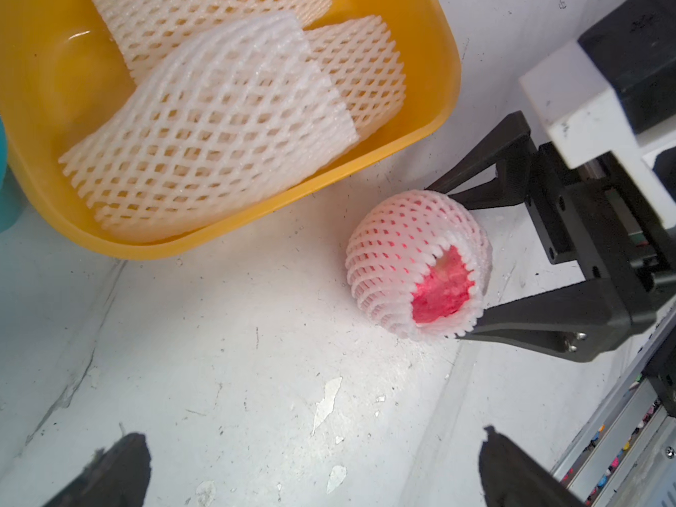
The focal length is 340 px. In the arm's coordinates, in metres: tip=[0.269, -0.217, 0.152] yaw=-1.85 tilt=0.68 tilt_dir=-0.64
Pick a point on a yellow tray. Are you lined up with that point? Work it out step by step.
Yellow tray: at (420, 67)
Going straight down, the gripper lands at: (264, 378)
Offset right in the image ≈ 0.097 m
Offset up in the image ≈ 0.193 m
Image right, in the arm's axes = (cos(yaw), sin(yaw)) = (cos(-1.85), sin(-1.85)) = (-0.276, -0.961)
Image up, in the arm's axes = (-sin(yaw), cos(yaw)) = (0.961, -0.276)
Move = offset right × image right + offset up × image up = 0.097 × (-0.276, -0.961) + 0.193 × (0.961, -0.276) = (0.159, -0.146) m
New position = tip + move = (0.269, -0.217) + (0.159, -0.146) = (0.428, -0.363) m
Length of the move = √(0.159² + (-0.146)²) = 0.216 m
Lined up (within 0.02 m)? 0.216 ≥ 0.02, so no
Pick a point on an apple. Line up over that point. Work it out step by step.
Apple: at (442, 293)
Going straight down, the gripper lands at: (264, 378)
Offset right in the image ≈ 0.088 m
Offset up in the image ≈ 0.047 m
Image right, in the arm's axes = (cos(yaw), sin(yaw)) = (cos(-1.85), sin(-1.85)) = (-0.276, -0.961)
Image up, in the arm's axes = (-sin(yaw), cos(yaw)) = (0.961, -0.276)
Move = offset right × image right + offset up × image up = 0.088 × (-0.276, -0.961) + 0.047 × (0.961, -0.276) = (0.021, -0.098) m
New position = tip + move = (0.269, -0.217) + (0.021, -0.098) = (0.290, -0.315) m
Length of the move = √(0.021² + (-0.098)²) = 0.100 m
Already lined up (within 0.02 m)? 0.100 ≥ 0.02, so no
